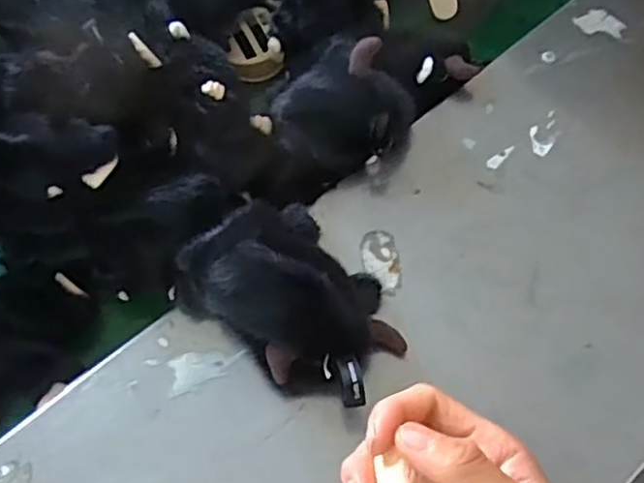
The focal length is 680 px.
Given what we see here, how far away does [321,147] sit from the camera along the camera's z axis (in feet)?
1.392

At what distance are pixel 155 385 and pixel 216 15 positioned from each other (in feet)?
0.849

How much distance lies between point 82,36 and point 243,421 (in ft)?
0.907

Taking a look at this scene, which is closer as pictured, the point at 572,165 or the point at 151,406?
the point at 151,406

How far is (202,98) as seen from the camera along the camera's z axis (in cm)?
40.7

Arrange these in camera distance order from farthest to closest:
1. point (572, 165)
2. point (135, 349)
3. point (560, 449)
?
point (572, 165) → point (135, 349) → point (560, 449)

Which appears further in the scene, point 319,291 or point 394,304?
point 394,304

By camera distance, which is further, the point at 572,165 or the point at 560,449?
the point at 572,165

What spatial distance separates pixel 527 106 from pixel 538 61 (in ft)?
0.142

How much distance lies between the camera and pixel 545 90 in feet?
1.517

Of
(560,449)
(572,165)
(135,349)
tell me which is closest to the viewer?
(560,449)

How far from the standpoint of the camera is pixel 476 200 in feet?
1.396

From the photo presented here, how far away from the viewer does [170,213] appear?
38.3 centimetres

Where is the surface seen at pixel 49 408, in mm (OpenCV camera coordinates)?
(-150, 93, 376)

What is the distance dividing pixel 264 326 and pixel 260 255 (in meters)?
0.038

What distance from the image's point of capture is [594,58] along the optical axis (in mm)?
476

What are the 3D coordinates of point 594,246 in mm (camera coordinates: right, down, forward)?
(168, 3, 413)

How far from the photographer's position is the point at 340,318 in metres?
0.356

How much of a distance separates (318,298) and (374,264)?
0.065 metres

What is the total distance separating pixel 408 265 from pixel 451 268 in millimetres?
26

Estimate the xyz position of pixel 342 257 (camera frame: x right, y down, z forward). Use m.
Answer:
(0.012, 0.010, 0.412)

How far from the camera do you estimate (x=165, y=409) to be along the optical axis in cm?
37.3

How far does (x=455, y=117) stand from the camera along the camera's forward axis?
457 millimetres
